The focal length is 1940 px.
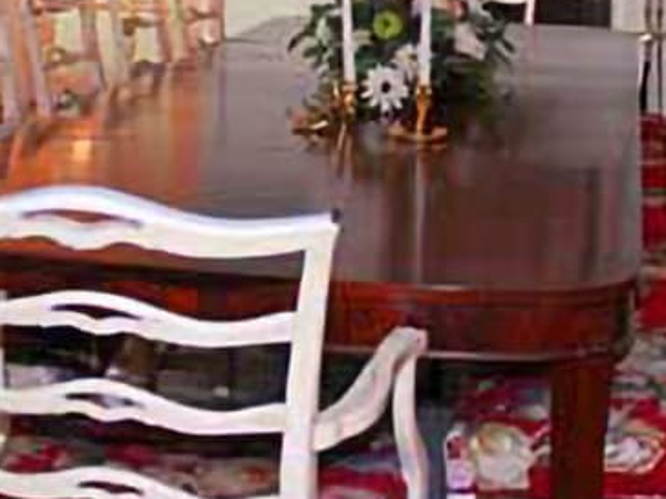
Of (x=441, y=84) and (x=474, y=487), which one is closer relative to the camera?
(x=474, y=487)

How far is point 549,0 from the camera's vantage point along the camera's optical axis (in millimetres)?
8174

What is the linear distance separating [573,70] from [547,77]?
8.0 inches

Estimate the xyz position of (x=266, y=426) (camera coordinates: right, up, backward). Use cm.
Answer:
(-7, -18, -198)

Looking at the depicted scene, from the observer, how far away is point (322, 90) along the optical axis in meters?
3.61

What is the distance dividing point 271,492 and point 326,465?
0.14 metres

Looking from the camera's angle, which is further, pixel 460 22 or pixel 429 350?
pixel 460 22

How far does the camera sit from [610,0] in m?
8.07

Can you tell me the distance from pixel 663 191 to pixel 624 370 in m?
1.55

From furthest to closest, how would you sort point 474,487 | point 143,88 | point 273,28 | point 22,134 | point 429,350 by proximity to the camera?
point 273,28
point 143,88
point 22,134
point 474,487
point 429,350

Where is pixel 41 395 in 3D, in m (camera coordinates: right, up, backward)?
(-0.31, -0.15, -2.06)

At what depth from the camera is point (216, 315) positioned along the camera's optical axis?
2.18 metres

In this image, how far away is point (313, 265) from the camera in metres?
1.90

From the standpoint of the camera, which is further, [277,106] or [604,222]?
[277,106]

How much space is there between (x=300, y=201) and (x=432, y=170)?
37 cm

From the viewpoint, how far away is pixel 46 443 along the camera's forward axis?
2290 mm

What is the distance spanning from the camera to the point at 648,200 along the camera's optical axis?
4.17 m

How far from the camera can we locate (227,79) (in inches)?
162

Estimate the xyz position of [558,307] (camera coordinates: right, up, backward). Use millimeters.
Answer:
(251, -65, -2167)

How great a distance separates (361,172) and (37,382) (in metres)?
0.59

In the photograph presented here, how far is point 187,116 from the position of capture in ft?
11.4

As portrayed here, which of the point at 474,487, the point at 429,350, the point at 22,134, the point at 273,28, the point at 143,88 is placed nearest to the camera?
the point at 429,350

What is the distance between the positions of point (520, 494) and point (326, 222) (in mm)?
809
